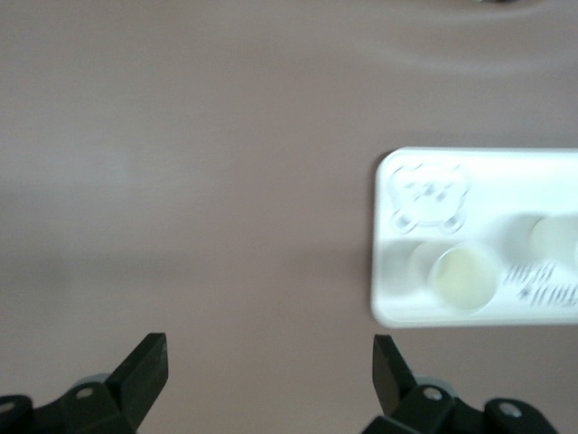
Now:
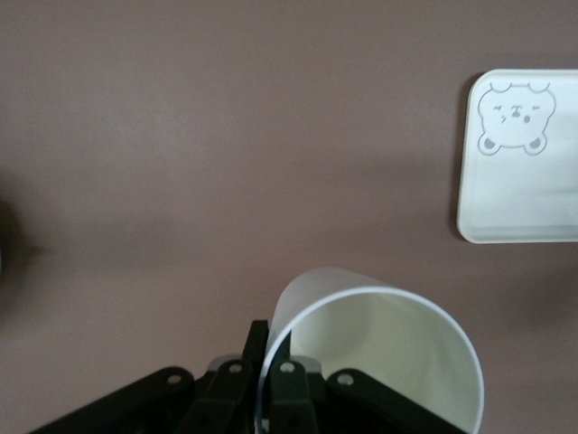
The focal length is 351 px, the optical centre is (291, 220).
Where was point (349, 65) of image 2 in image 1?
[252, 143]
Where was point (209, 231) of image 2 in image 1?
[108, 312]
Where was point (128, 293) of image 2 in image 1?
[15, 381]
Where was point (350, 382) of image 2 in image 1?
on the gripper
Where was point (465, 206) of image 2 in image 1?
[382, 286]
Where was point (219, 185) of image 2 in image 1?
[117, 265]
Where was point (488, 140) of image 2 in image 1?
[402, 218]
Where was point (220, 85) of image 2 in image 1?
[119, 163]
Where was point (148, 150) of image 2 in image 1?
[42, 228]
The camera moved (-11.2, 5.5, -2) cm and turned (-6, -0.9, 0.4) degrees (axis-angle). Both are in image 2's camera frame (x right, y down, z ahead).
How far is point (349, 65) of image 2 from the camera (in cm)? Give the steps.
Same point in image 1: (252, 143)
Lens distortion: small
Without the rotation = (252, 143) rotated by (6, 0.9, -0.4) degrees = (256, 104)
Parallax in x = 256 - 349 = -93 px
Pixels from centre = 256 - 291 = -35 px
Depth = (focal length · move right - pixels from centre · move ahead) / parallax = (351 · (-11.2) - (-35) · (-2)) / (-93) = (-3931.2 - 70) / (-93) = -4001.2 / (-93) = 43.0 cm
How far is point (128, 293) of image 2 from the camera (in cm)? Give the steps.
Same point in image 1: (15, 381)
Lens distortion: small
Without the rotation = (15, 381) rotated by (6, 0.9, -0.4) degrees = (36, 339)
Parallax in x = 36 - 128 = -92 px
Pixels from centre = 36 - 291 = -255 px
Depth = (focal length · move right - pixels from centre · move ahead) / parallax = (351 · (-11.2) - (-255) · (-2)) / (-92) = (-3931.2 - 510) / (-92) = -4441.2 / (-92) = 48.3 cm
